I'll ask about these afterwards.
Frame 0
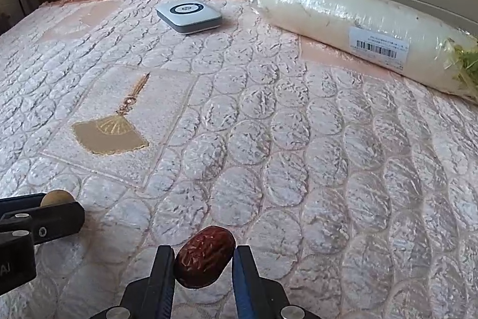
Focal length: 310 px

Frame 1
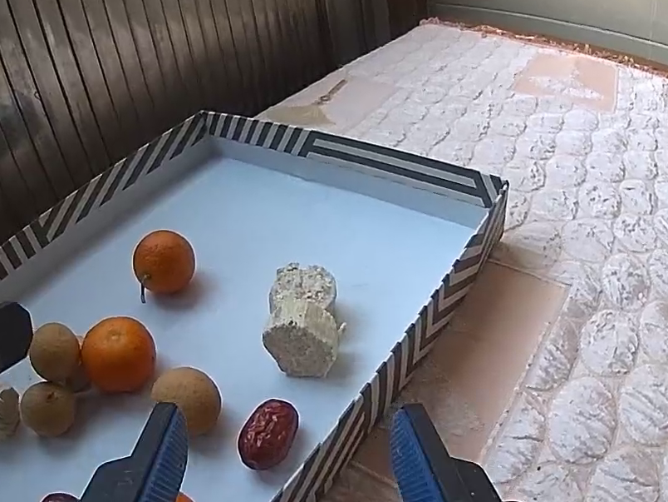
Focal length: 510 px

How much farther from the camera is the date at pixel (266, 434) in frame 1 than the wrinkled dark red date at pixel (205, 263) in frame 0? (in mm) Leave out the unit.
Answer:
66
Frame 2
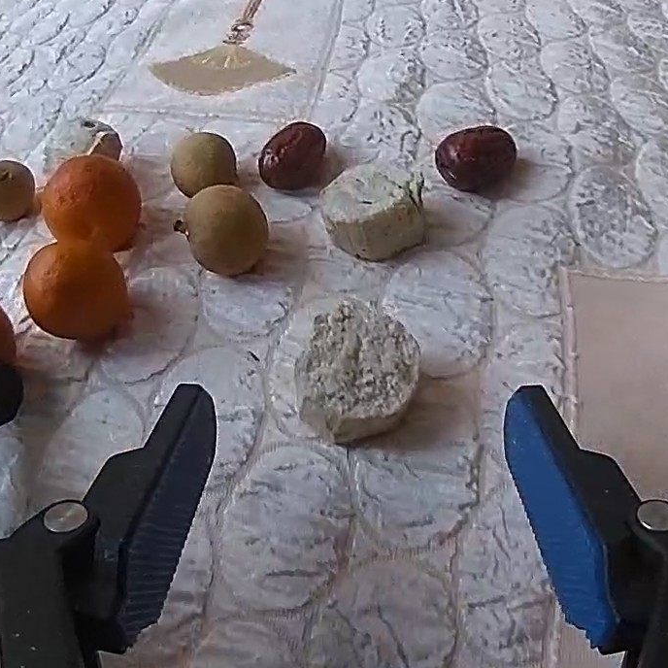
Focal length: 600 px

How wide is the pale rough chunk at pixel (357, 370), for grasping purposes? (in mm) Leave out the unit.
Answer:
28
